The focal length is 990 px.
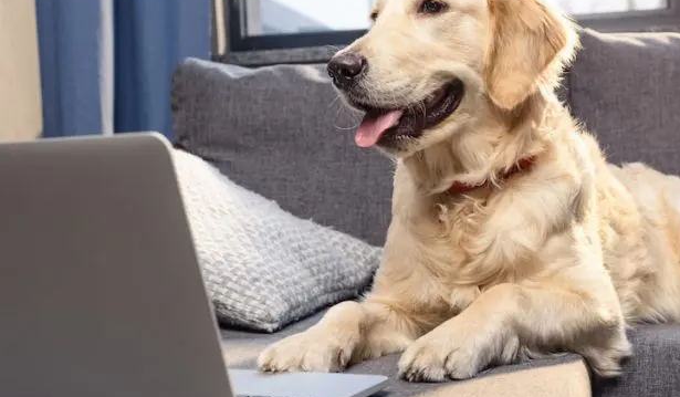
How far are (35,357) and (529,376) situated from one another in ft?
2.05

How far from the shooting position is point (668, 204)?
6.73 ft

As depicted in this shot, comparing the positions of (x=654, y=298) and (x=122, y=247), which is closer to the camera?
(x=122, y=247)

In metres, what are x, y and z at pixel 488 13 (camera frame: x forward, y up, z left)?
(1.69, 0.32, -0.25)

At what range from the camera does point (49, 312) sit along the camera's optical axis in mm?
895

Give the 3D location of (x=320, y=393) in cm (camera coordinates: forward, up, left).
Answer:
(111, -22, 2)

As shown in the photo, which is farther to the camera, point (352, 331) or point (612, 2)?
point (612, 2)

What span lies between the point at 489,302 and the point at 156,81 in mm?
1881

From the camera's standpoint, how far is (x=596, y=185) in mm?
1816

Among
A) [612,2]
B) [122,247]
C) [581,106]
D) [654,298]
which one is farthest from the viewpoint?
[612,2]

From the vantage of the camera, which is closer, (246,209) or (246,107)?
(246,209)

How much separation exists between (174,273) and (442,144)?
3.00 feet

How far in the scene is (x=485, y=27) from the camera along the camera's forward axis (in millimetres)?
1682

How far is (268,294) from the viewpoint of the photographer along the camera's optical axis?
69.7 inches

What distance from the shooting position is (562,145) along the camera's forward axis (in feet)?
5.50

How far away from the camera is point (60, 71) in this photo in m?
3.06

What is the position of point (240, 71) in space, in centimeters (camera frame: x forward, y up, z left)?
(250, 32, 25)

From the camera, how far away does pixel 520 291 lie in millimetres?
1448

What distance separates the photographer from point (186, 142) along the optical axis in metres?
2.46

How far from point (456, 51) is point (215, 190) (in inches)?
23.0

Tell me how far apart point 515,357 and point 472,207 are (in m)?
0.31

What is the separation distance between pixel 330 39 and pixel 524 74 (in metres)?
1.57

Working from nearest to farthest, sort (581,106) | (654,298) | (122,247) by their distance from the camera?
(122,247), (654,298), (581,106)
